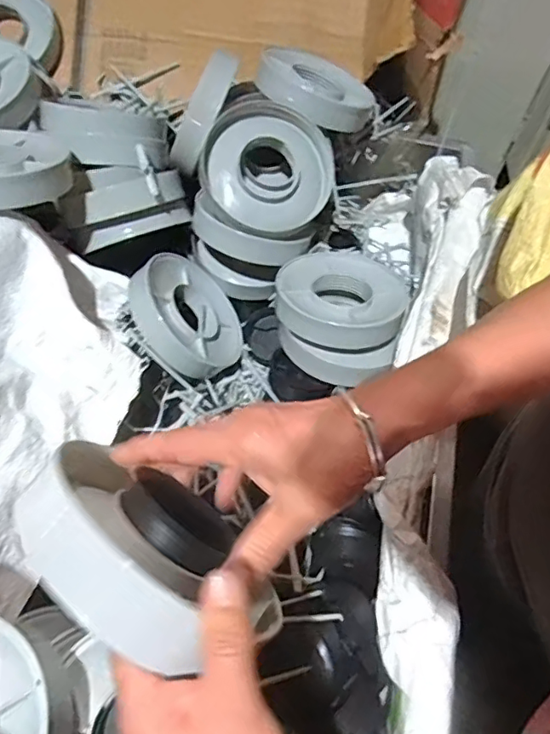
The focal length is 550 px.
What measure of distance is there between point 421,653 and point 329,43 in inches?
31.59

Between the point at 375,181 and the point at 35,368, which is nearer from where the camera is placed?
the point at 35,368

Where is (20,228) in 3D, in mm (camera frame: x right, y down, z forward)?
(-255, -139, 554)

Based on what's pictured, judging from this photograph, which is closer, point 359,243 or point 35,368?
point 35,368

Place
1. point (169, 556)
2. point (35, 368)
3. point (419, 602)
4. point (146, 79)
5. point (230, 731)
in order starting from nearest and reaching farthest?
point (230, 731)
point (169, 556)
point (419, 602)
point (35, 368)
point (146, 79)

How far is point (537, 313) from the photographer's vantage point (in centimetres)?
30.4

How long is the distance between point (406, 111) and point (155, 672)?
797 millimetres

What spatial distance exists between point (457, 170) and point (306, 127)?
0.665 feet

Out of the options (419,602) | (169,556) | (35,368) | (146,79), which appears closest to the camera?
(169,556)

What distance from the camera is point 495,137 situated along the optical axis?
90.2 cm

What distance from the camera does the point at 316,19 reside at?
798 millimetres

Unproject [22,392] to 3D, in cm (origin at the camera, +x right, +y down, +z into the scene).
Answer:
(-24.6, 2.5, 53.9)

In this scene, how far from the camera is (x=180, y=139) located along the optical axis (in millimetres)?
686

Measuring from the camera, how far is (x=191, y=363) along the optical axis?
0.626 m

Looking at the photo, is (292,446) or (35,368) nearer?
(292,446)

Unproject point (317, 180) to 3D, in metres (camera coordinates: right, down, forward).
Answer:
(0.054, -0.235, 0.694)

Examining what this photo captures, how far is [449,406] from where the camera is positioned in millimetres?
296

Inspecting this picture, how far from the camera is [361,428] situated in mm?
290

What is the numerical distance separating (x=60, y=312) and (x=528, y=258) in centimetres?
46.1

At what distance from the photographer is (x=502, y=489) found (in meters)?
0.404

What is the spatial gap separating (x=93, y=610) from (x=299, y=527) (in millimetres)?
105

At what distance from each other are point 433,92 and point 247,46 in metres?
0.278

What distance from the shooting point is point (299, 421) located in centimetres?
29.7
